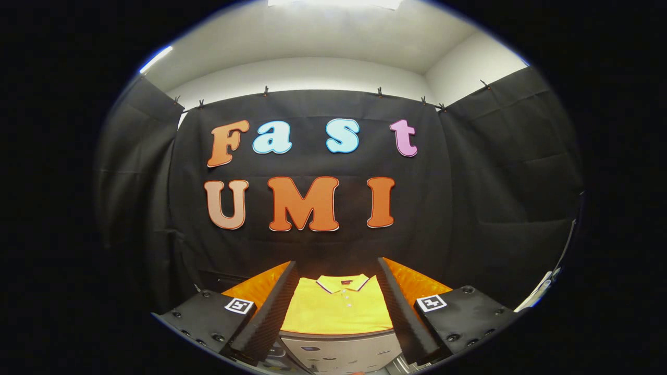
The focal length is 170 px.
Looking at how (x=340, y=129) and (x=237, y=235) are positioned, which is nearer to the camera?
(x=237, y=235)

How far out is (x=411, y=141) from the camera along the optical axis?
109.9 centimetres

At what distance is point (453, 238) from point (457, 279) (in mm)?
445

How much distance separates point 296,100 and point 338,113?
326 mm

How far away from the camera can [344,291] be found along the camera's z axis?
45.8cm

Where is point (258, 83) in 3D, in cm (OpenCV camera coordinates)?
(-72.0, -110.8, 106.3)

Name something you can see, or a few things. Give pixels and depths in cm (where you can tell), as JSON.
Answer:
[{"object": "folded yellow polo shirt", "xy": [337, 307], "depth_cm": 36.8}, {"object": "washing machine", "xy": [341, 351]}]

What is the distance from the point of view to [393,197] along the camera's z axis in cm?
100.2

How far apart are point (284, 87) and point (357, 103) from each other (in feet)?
2.11

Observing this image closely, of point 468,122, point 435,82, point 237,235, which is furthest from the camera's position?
point 435,82

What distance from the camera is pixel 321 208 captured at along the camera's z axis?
91.1 cm

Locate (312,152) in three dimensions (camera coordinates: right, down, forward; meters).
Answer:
(-0.149, -0.253, 0.957)

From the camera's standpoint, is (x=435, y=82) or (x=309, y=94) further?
(x=435, y=82)

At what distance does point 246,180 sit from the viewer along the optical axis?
87.0 cm

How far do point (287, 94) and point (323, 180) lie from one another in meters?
0.79

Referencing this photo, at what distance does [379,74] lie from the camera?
129.8cm

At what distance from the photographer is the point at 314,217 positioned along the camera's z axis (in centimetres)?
89.9

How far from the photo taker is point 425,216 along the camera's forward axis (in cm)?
103.3
